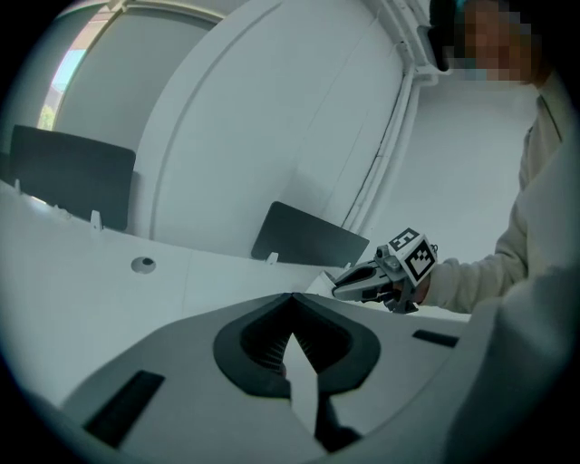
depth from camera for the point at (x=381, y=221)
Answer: It's 981 mm away.
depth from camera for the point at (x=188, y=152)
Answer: It's 356 mm away.
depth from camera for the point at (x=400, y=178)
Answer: It's 913 mm away.
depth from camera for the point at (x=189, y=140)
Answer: It's 341 mm away.
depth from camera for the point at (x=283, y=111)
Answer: It's 449 mm away.
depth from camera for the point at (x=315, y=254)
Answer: It's 699 mm away.
